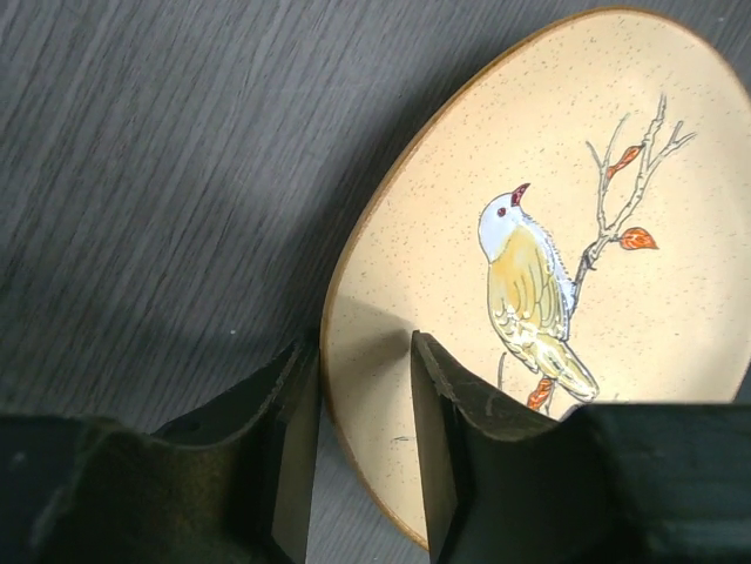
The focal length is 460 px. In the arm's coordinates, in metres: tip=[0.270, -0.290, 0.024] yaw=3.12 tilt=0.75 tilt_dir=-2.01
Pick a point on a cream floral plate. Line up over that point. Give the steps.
Cream floral plate: at (559, 228)
Going straight down, the gripper lands at: (366, 341)
Error right in the picture ≈ 0.077 m
Error up in the picture ≈ 0.034 m
Picture right, in the arm's axes = (cos(yaw), sin(yaw)) = (cos(3.12), sin(3.12)) = (-1.000, 0.022)
Picture up, in the arm's axes = (-sin(yaw), cos(yaw)) = (-0.022, -1.000)
Move = error right × picture right + error up × picture up = 0.077 × (-1.000, 0.022) + 0.034 × (-0.022, -1.000) = (-0.078, -0.032) m
New position = tip + move = (0.270, -0.290) + (-0.078, -0.032) = (0.192, -0.322) m
Distance to move = √((-0.078)² + (-0.032)²) = 0.084 m
Already lined up (within 0.02 m)? 0.084 ≥ 0.02, so no
